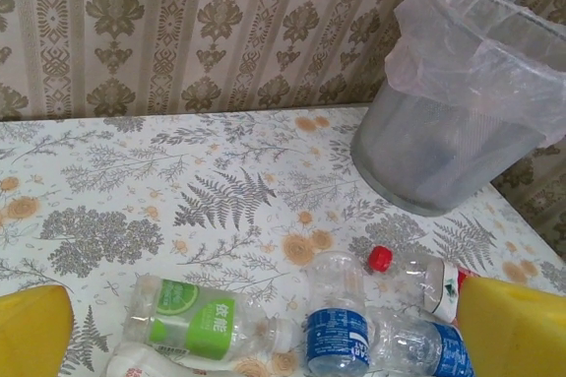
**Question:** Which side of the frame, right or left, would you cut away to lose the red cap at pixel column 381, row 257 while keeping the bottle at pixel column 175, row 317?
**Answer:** right

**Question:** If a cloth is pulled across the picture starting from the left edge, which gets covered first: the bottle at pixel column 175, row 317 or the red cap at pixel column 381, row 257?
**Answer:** the bottle

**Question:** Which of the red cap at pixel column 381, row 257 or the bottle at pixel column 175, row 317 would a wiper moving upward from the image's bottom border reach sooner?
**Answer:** the bottle

